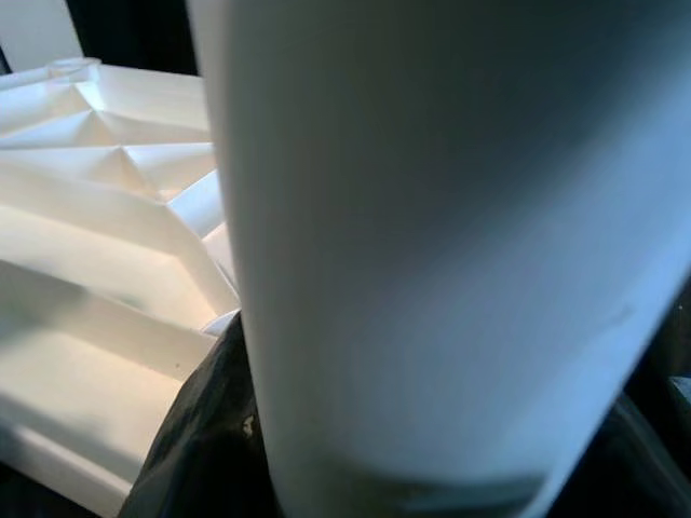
[request] How far back from the lens is the point at x=287, y=500, in cm?
[reply] about 6.1 cm
[request] Depth of the point at x=97, y=117 from the viewer, in cm?
[reply] about 36.0 cm
[request] how far away is the point at x=281, y=488 from the camera in this shot
Measure in cm.
[reply] about 6.1 cm
[request] Need depth of the point at x=665, y=194 from the camera. Measure in cm.
[reply] about 4.8 cm
[request] what is distance of the point at x=58, y=89 to the camera
Measure in cm.
[reply] about 40.7 cm
[request] Give the depth of the point at x=139, y=187 relative to the camera. Measure in cm.
[reply] about 26.9 cm
[request] Tell me how far into the scene the point at x=183, y=400 sits, measured from the camera. Measure in cm.
[reply] about 6.4 cm
